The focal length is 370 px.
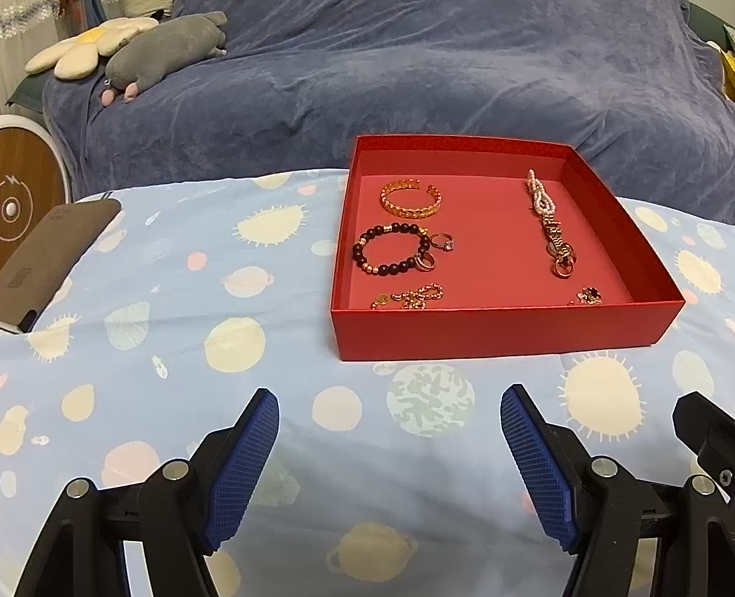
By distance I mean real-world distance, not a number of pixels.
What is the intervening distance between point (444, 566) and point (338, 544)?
55mm

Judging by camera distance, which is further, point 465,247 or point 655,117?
point 655,117

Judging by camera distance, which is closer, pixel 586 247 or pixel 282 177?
pixel 586 247

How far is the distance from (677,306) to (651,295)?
1.55 inches

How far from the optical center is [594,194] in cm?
30.8

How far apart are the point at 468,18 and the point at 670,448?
3.790 feet

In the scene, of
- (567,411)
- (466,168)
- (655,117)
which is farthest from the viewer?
(655,117)

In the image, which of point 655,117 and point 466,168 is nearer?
point 466,168

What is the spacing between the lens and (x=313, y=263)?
0.30 meters

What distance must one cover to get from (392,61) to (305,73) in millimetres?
209

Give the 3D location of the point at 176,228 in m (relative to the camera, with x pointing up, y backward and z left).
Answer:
(0.071, -0.343, 0.197)

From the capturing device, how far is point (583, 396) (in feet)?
0.68

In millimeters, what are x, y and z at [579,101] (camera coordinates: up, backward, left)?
(454, -663, -477)

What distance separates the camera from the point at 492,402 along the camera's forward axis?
21.0 centimetres

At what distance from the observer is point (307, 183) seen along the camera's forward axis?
0.39 metres

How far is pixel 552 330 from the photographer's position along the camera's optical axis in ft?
0.68

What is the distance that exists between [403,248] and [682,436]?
251 mm

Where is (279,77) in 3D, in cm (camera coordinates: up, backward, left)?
(51.2, -74.5, 21.3)

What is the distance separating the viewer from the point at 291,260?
0.30 metres

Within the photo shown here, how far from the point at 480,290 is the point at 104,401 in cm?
29.4

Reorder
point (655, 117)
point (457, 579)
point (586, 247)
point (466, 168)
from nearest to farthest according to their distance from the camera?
point (457, 579) → point (586, 247) → point (466, 168) → point (655, 117)

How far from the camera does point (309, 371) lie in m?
0.23

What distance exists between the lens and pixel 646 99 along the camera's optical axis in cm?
67.9
